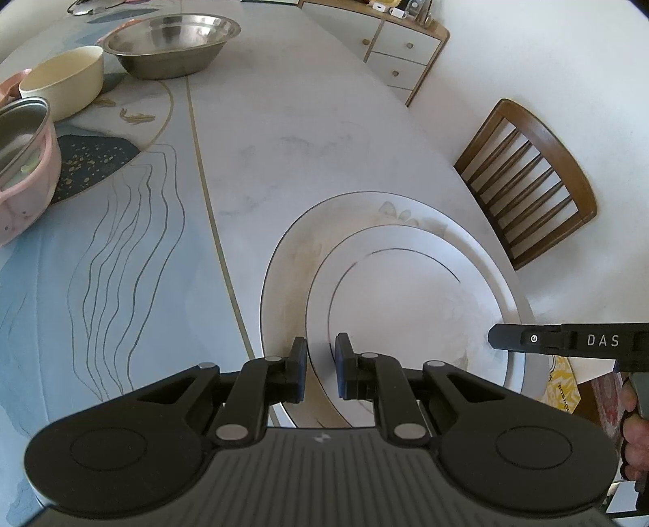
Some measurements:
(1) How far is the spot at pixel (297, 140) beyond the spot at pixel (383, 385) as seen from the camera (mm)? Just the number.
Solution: 211
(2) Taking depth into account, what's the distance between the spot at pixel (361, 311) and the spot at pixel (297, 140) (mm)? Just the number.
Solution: 198
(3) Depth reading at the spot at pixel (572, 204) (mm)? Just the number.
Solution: 652
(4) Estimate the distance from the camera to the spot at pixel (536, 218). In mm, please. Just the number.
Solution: 786
